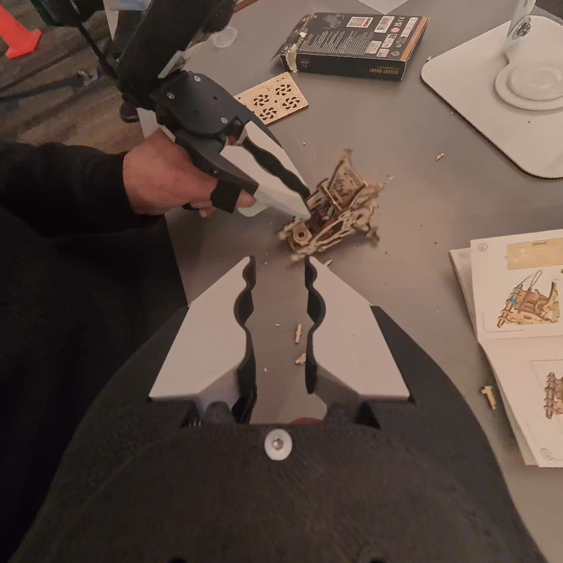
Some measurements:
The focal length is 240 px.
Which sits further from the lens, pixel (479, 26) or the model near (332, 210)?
Pixel (479, 26).
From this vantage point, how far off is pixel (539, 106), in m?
0.258m.
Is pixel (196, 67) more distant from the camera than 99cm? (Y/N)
N.
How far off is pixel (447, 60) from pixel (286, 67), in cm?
22.3cm.
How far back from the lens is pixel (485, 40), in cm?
30.9cm.
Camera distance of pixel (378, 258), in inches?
9.8in.
